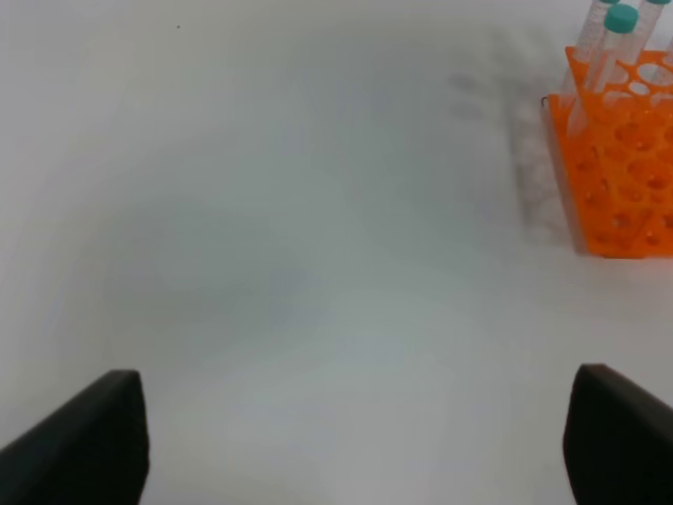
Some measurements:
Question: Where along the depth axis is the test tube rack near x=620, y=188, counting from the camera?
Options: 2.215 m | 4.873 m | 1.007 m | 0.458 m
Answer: 0.458 m

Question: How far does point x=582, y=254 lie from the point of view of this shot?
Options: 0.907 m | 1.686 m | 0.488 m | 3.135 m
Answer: 0.488 m

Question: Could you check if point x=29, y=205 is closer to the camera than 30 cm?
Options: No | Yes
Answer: No

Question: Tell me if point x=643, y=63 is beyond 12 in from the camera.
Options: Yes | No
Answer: Yes

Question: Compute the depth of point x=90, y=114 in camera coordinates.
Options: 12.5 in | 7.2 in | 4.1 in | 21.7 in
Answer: 21.7 in

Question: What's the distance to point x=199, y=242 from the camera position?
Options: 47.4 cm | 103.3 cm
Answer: 47.4 cm

